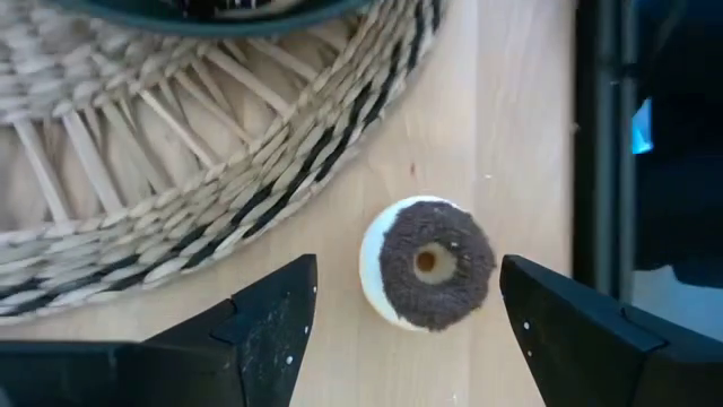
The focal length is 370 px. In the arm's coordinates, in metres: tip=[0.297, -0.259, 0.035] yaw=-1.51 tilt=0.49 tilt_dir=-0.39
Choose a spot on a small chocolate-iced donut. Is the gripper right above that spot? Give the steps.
Small chocolate-iced donut: pixel (429, 263)
Spot straight below the gripper: (389, 269)
Gap right in the picture: about 0.016 m
Gap up in the picture: about 0.001 m
Picture right, in the arm's axes = (cos(yaw), sin(yaw)) = (cos(-1.51), sin(-1.51)) = (0.061, -0.998)
Picture up, in the arm's axes = (-sin(yaw), cos(yaw)) = (0.998, 0.061)
Move = gap right * picture right + gap up * picture up = 0.016 * (0.061, -0.998) + 0.001 * (0.998, 0.061) = (0.002, -0.016) m
Goal = tip + move = (0.297, -0.259) + (0.002, -0.016) = (0.299, -0.275) m
Distance to move = sqrt(0.002^2 + (-0.016)^2) = 0.016 m
Lined up (within 0.02 m)? 0.016 < 0.02, so yes
